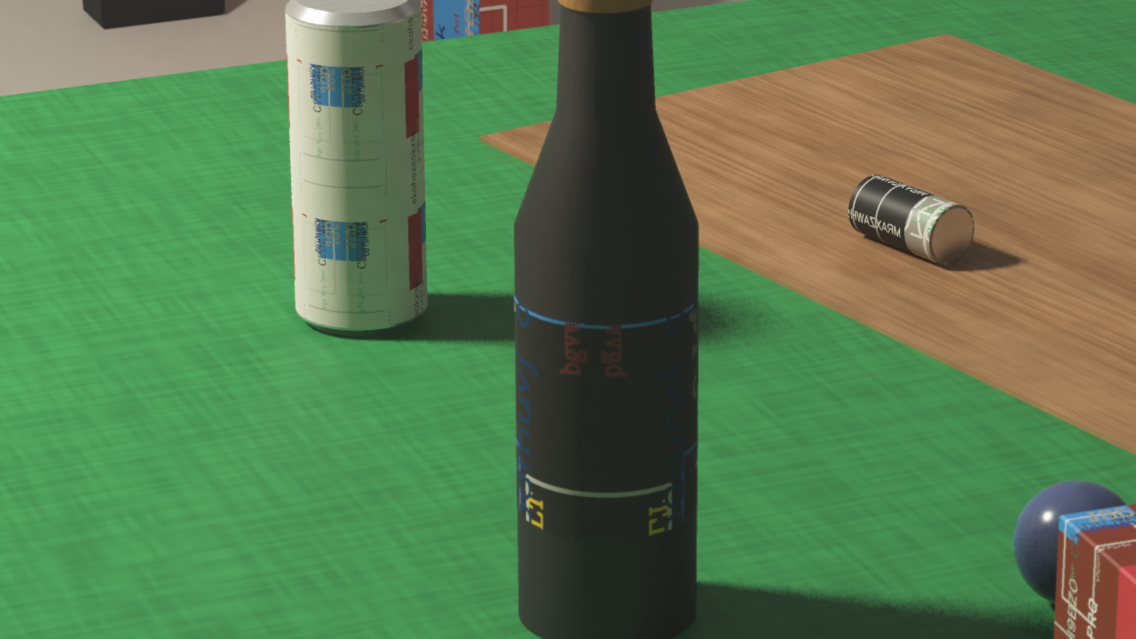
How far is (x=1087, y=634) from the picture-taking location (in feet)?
3.778

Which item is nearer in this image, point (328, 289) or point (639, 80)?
point (639, 80)

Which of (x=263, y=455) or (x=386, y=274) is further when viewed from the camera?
(x=386, y=274)

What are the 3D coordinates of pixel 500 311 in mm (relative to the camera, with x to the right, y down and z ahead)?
(-27, -3, 1546)

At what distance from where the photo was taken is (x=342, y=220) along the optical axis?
150.0 cm

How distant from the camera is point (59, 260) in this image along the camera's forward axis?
1.605 metres

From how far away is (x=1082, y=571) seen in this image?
1.150 m

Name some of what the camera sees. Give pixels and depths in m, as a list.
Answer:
- battery (911, 219): 1.583 m

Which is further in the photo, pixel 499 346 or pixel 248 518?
pixel 499 346

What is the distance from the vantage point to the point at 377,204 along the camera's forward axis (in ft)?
4.917

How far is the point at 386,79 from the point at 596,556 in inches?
11.91

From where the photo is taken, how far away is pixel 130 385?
4.839 feet

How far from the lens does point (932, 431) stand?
1.428 metres

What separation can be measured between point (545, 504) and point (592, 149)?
0.400 feet

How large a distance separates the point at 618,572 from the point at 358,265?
296 mm

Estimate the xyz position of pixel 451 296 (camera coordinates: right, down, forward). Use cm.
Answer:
(-4.8, -0.9, 156.2)

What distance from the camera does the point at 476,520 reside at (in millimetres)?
1355

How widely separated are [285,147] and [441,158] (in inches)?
2.89
